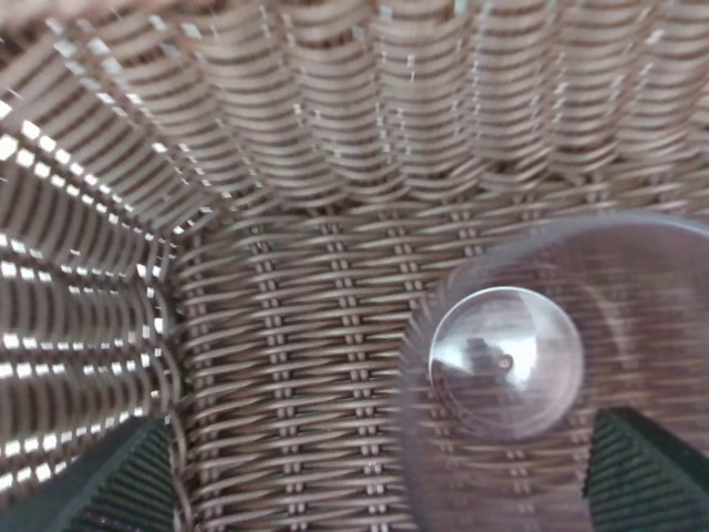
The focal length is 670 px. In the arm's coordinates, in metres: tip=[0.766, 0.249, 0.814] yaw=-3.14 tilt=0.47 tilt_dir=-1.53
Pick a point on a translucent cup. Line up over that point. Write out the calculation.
Translucent cup: at (554, 377)
Going straight down, the gripper lands at: (376, 382)
Error right in the image ~ 0.056 m
Error up in the image ~ 0.002 m
Image right, in the arm's axes = (cos(yaw), sin(yaw)) = (cos(-3.14), sin(-3.14)) = (-1.000, -0.002)
Image up, in the arm's axes = (-sin(yaw), cos(yaw)) = (0.002, -1.000)
Move = error right * image right + error up * image up = 0.056 * (-1.000, -0.002) + 0.002 * (0.002, -1.000) = (-0.056, -0.002) m
Target = tip + move = (0.766, 0.249) + (-0.056, -0.002) = (0.710, 0.247) m
Length of the move = sqrt((-0.056)**2 + (-0.002)**2) = 0.056 m
Lined up to begin with (within 0.02 m)? 0.056 >= 0.02, so no
